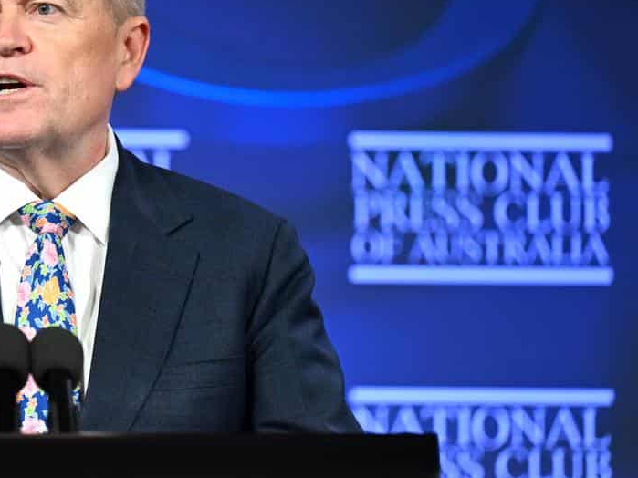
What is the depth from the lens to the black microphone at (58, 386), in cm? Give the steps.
Opposite edges: (57, 328), (57, 434)
Physical span across the line of sight ≈ 8.9 cm
Apparent span = 434 − 328 = 106 px
Focal length ≈ 7030 px
Distance from the camera = focal length × physical span / apparent span = 7030 × 8.9 / 106 = 590.3 cm
